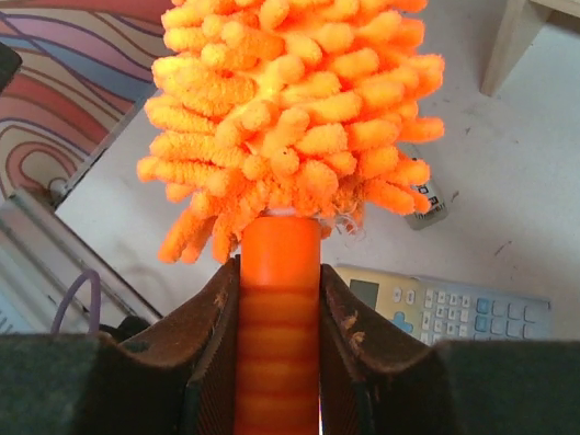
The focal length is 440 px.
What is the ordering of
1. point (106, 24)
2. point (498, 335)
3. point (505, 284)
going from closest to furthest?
point (498, 335)
point (505, 284)
point (106, 24)

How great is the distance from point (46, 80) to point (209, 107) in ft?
1.361

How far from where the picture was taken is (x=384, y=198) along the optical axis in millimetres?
124

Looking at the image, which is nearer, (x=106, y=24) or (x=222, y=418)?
(x=222, y=418)

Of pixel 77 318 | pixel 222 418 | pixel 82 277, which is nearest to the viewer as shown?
pixel 222 418

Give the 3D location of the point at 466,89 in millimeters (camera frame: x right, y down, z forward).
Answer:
(161, -117, 395)

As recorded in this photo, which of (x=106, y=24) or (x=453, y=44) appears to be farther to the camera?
(x=106, y=24)

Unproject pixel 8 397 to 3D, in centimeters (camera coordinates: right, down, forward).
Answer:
(-2.1, 1.3, 3.1)

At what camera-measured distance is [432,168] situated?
37.8 centimetres

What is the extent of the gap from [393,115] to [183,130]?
5.6 centimetres

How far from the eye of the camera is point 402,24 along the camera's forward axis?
115 mm

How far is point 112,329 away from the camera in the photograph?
38.3 cm

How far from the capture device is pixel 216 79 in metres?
0.112

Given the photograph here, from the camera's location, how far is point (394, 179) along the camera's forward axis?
0.398ft

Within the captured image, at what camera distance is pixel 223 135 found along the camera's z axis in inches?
4.35

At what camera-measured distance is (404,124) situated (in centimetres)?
11.9

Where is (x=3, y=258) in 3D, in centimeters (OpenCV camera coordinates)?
(-30.1, 4.3, 44.9)

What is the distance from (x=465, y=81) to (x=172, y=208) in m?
0.300

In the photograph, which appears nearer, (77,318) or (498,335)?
(498,335)

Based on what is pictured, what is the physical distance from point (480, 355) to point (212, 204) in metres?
0.091

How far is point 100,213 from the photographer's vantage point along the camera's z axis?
0.444 metres

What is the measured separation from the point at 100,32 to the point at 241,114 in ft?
1.423

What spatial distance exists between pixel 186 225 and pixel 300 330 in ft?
0.141
